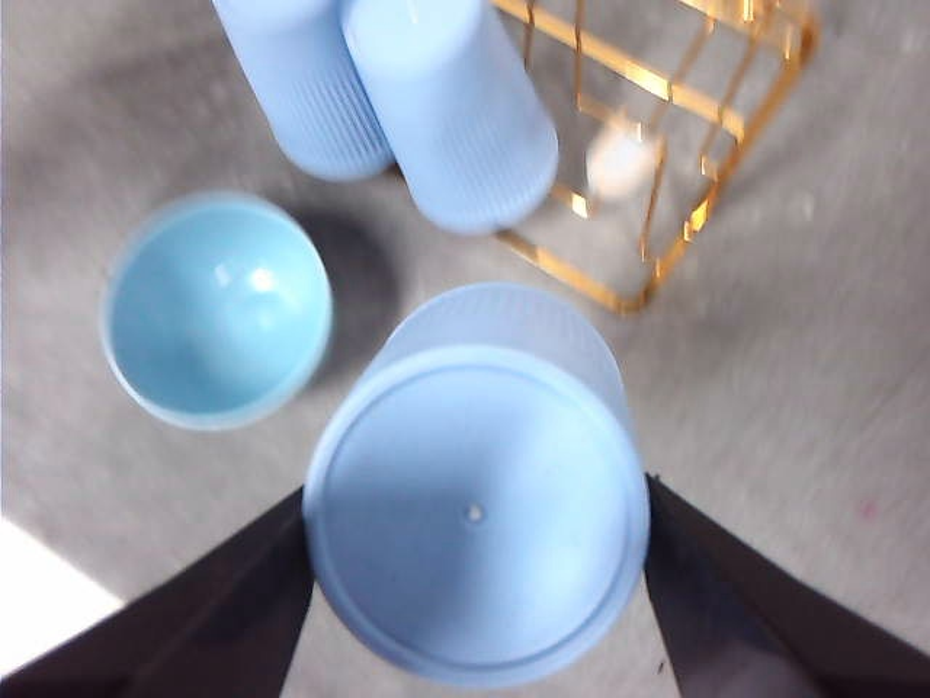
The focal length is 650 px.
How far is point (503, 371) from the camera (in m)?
0.096
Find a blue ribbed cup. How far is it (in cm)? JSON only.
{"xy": [477, 554], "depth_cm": 10.2}
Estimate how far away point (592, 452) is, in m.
0.097
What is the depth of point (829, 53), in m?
0.371
